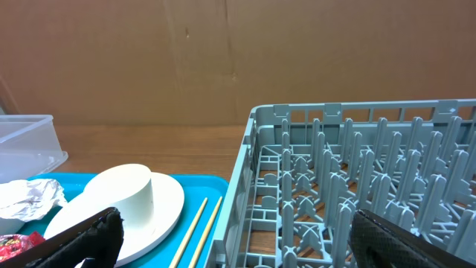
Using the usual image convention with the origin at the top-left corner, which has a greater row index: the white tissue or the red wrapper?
The red wrapper.

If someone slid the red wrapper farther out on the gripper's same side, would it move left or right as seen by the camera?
Left.

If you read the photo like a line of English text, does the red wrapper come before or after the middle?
Before.

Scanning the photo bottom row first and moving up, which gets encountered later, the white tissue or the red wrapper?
The white tissue.

